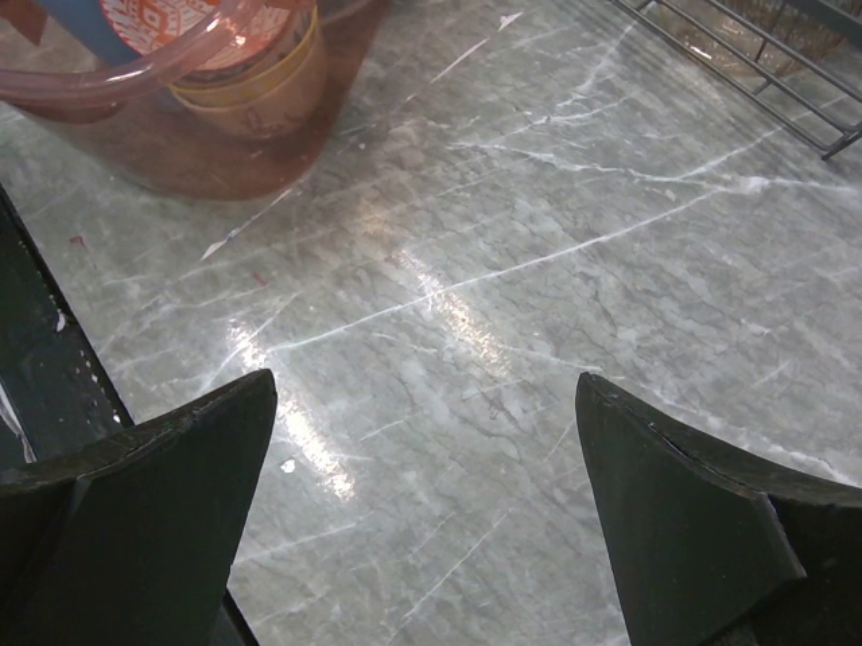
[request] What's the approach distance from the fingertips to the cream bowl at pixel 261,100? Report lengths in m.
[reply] About 0.26 m.
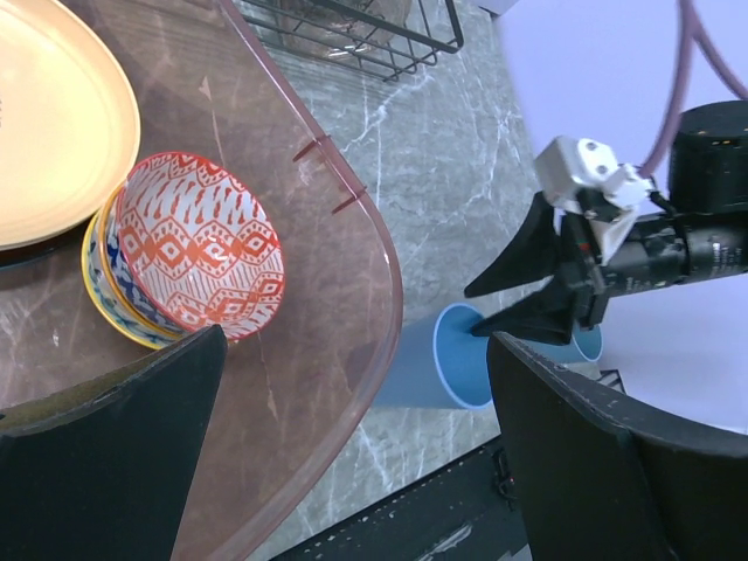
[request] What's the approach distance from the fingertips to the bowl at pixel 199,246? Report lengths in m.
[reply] About 0.14 m.
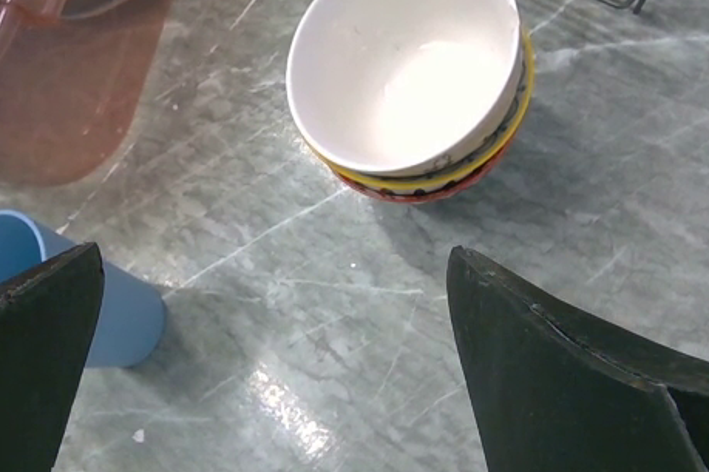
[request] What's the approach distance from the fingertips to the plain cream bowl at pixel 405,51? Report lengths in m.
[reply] About 0.20 m.
